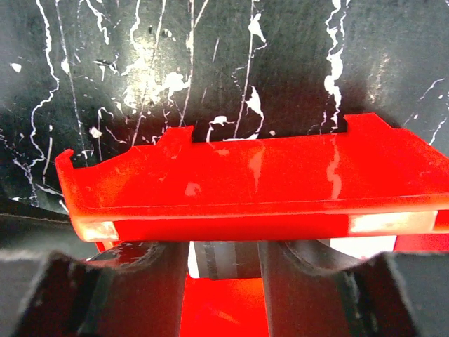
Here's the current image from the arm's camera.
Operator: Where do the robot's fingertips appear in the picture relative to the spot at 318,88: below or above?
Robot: below
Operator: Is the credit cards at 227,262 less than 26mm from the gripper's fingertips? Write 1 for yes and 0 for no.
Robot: 0
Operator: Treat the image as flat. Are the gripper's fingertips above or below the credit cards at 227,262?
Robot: above
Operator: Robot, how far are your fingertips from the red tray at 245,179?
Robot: ~5.0cm
